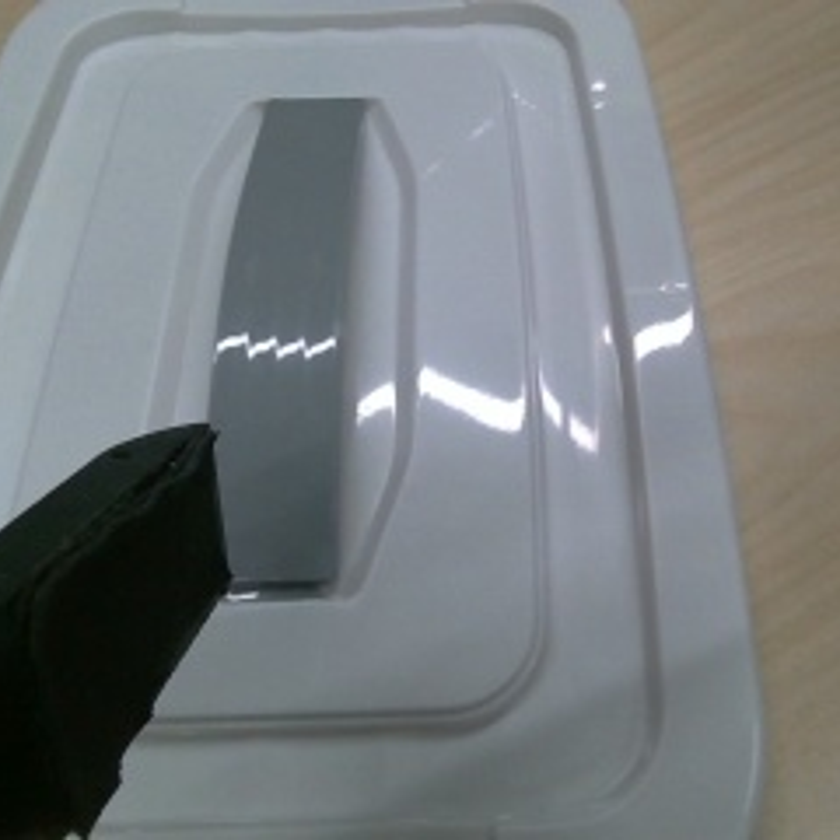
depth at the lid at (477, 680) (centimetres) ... 14.0
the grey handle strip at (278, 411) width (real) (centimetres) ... 2.5
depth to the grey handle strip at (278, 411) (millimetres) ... 148
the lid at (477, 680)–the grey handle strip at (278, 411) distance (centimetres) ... 6.4
